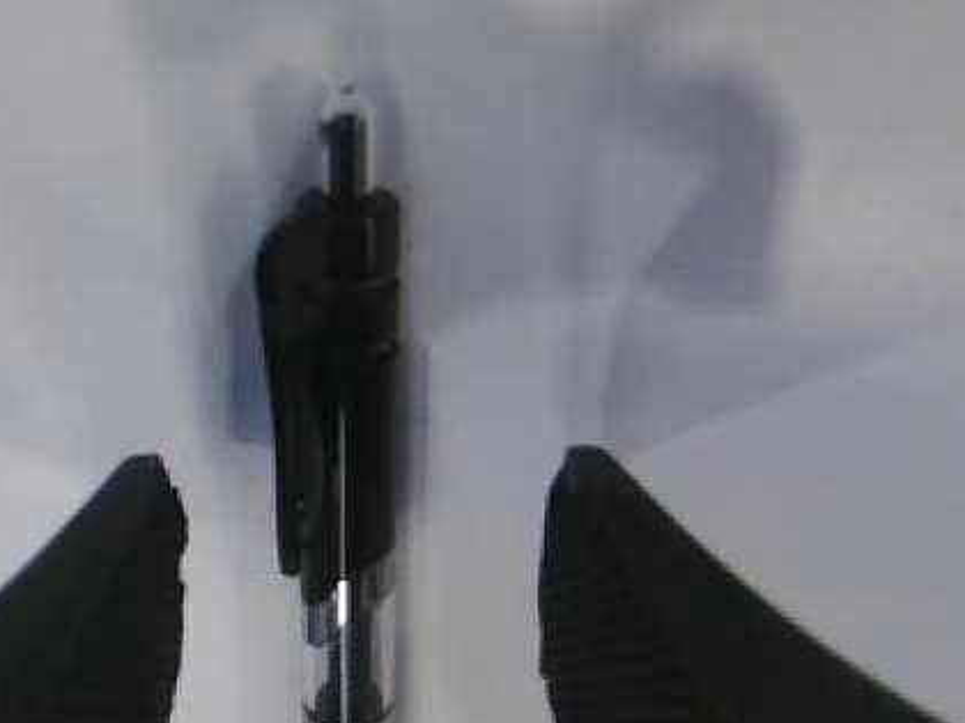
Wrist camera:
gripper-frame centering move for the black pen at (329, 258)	Left: 0.1 inches, then up: 0.9 inches.
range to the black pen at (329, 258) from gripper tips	1.0 inches.
